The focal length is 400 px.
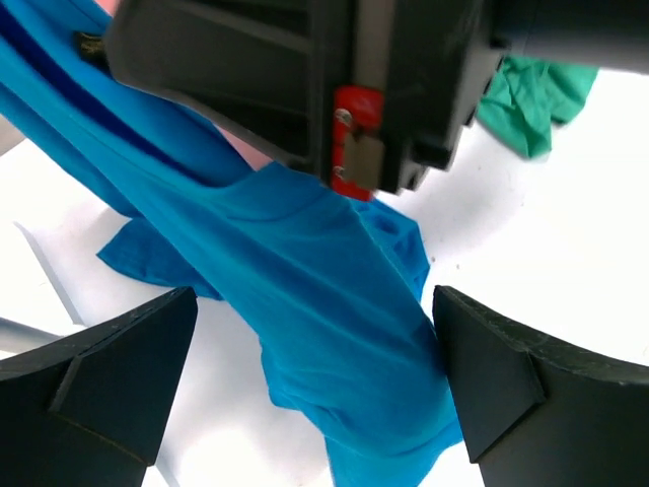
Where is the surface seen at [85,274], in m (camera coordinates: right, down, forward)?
(-0.269, 0.028, 0.438)

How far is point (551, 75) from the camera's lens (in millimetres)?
492

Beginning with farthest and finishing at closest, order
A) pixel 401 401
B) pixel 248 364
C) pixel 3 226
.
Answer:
1. pixel 3 226
2. pixel 248 364
3. pixel 401 401

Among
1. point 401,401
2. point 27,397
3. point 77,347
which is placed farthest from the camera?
point 401,401

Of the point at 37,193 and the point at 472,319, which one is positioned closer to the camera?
the point at 472,319

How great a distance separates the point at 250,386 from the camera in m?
0.387

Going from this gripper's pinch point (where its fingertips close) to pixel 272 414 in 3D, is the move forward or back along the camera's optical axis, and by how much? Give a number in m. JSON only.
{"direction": "forward", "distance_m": 0.227}

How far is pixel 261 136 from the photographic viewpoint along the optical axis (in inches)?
3.32

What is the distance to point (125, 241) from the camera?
1.415 ft

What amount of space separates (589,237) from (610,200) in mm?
55

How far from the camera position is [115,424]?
93mm

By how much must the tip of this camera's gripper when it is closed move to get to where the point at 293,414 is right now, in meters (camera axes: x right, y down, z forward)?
(-0.026, 0.140, 0.225)

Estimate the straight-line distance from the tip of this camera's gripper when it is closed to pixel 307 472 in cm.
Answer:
27.9

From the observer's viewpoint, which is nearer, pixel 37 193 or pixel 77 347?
pixel 77 347

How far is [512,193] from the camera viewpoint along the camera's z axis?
0.445 meters

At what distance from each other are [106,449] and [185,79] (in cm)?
8.9

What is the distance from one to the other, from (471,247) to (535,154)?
14.2 cm

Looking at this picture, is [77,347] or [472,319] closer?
[77,347]

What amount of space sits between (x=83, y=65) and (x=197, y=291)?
1.036 ft

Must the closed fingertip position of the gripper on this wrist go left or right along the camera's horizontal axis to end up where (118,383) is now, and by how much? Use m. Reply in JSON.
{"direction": "left", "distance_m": 0.044}

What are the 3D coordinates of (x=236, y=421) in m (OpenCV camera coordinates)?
(-0.086, 0.164, 0.376)

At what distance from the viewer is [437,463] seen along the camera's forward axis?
1.165 ft

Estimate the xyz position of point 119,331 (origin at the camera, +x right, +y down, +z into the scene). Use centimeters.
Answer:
(-5.2, 2.0, 9.7)

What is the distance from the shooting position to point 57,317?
16.04 inches

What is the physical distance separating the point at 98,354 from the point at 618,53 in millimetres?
108

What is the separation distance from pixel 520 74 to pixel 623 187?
18.0 cm

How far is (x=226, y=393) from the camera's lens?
386 millimetres
